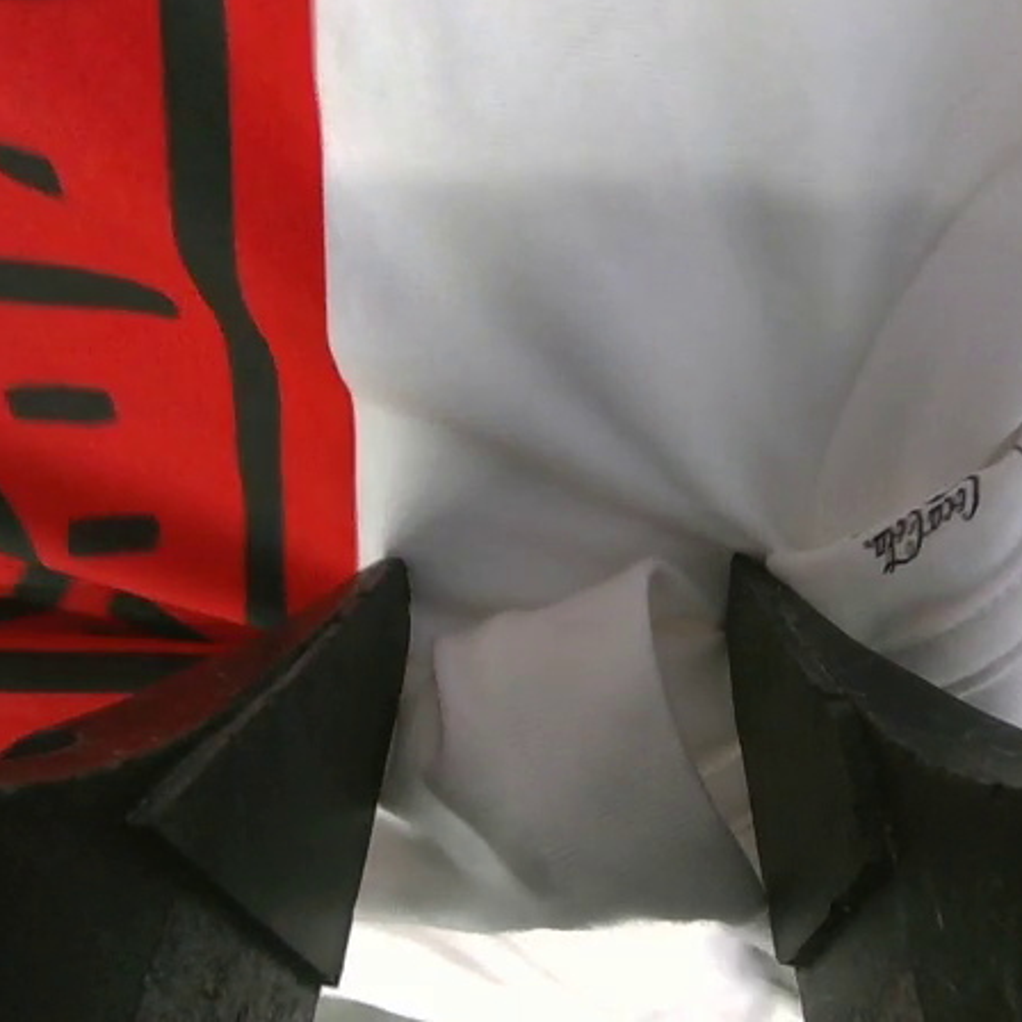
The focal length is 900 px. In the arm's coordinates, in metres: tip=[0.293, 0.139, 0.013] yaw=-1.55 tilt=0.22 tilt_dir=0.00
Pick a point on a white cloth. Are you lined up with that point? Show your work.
White cloth: pixel (728, 233)
Going straight down, the gripper lands at: (566, 581)
Offset right in the picture ≈ 0.023 m
Offset up in the picture ≈ 0.059 m
Picture right, in the arm's axes = (cos(yaw), sin(yaw)) = (cos(-1.55), sin(-1.55)) = (0.021, -1.000)
Picture up, in the arm's axes = (-sin(yaw), cos(yaw)) = (1.000, 0.021)
Move = offset right · picture right + offset up · picture up = 0.023 · (0.021, -1.000) + 0.059 · (1.000, 0.021) = (0.059, -0.022) m
New position = tip + move = (0.293, 0.139) + (0.059, -0.022) = (0.352, 0.117) m
Distance to move = √(0.059² + (-0.022)²) = 0.063 m
Lined up (within 0.02 m)? 0.063 ≥ 0.02, so no
